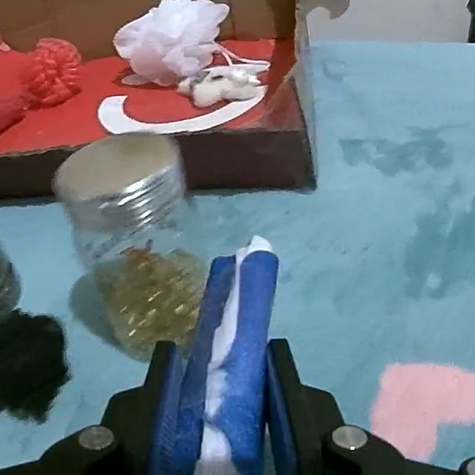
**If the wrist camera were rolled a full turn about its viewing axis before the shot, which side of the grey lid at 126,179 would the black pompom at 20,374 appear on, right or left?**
Left.

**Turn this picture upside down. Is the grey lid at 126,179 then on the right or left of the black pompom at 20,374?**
Left.

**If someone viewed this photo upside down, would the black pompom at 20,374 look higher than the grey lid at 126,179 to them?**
Yes.

